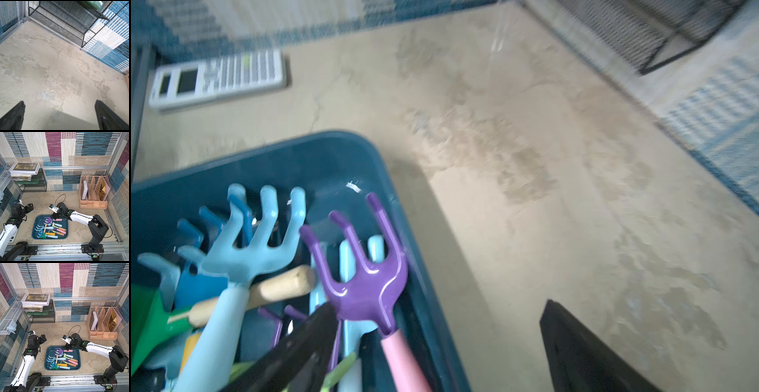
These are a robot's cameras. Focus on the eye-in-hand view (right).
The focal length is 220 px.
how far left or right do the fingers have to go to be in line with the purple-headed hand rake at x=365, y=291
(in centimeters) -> 6.8 to the left
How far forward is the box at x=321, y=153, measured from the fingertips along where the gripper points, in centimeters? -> 17.7
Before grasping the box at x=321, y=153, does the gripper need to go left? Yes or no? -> yes
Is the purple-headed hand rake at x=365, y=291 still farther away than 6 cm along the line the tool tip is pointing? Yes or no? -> yes
